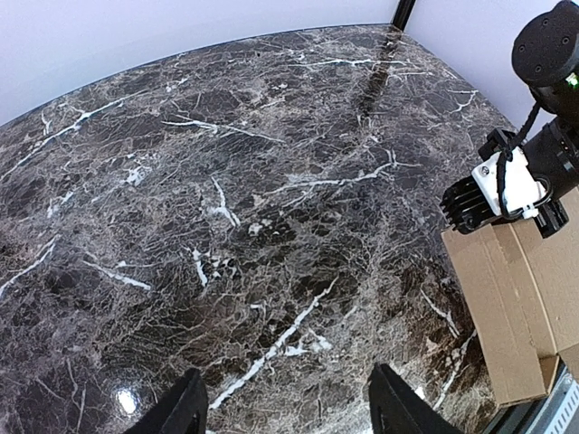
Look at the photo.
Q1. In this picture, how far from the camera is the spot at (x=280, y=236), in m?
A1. 0.324

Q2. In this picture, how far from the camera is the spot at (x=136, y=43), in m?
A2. 0.441

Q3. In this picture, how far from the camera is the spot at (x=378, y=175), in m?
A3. 0.385

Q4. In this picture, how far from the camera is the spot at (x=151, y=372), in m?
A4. 0.238

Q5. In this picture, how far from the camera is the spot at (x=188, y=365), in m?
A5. 0.246

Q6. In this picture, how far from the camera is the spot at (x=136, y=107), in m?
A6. 0.400

